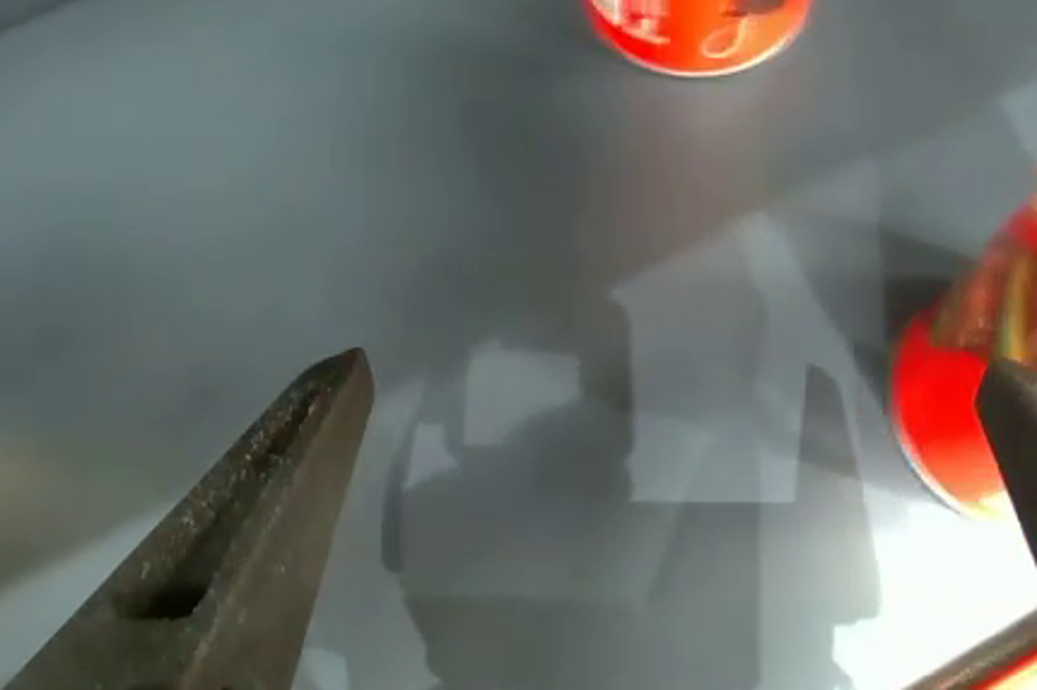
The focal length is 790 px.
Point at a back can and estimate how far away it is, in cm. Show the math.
Location: (698, 20)
Opposite edges: (596, 28), (799, 28)
Apparent size = 799 - 596 = 203 px
Physical size ≈ 5.6 cm
Distance from the camera = focal length · physical size / apparent size = 790 · 5.6 / 203 = 21.8 cm
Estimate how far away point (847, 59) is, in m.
0.223
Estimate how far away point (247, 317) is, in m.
0.205
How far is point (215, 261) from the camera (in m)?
0.209
